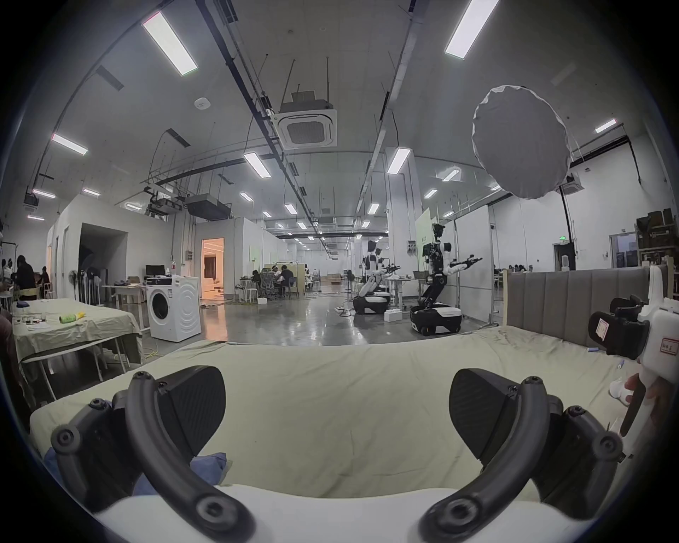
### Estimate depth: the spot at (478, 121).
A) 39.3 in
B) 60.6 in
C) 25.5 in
A)

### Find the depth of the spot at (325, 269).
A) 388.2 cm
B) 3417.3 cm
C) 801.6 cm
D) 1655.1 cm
C)

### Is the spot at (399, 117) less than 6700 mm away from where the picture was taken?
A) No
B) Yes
B)

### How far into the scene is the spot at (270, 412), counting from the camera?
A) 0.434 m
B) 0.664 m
A)

